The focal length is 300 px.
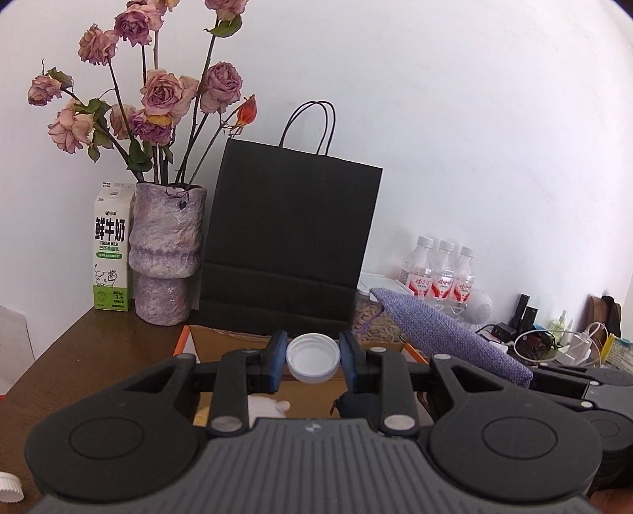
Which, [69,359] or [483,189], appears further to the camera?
[483,189]

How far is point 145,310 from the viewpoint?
0.451 m

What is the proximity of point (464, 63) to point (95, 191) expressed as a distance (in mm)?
873

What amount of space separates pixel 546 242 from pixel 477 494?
3.033ft

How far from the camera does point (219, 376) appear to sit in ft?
0.262

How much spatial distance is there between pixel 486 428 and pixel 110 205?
54.3 cm

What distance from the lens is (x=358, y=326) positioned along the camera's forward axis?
518 mm

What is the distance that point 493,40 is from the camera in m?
0.497

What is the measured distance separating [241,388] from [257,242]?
15.45 inches

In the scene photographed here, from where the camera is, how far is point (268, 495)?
0.126 ft

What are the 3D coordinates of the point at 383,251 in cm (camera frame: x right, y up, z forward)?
(14.5, 2.8, 60.6)

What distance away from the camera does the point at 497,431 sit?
0.049 m

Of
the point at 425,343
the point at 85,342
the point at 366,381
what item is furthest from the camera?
the point at 85,342

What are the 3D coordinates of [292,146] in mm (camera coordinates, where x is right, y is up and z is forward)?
(-41, 221, 519)

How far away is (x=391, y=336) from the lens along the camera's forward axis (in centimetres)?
53.5

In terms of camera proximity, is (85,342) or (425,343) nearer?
(425,343)

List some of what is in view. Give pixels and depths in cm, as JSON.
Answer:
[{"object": "milk carton", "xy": [110, 253], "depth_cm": 42.8}, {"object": "white plush toy", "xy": [269, 409], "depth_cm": 28.1}, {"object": "black paper bag", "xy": [289, 253], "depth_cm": 46.5}, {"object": "white bottle cap", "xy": [313, 358], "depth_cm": 12.5}, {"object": "open cardboard box", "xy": [220, 337], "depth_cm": 37.0}]

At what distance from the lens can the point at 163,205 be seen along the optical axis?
1.313 feet
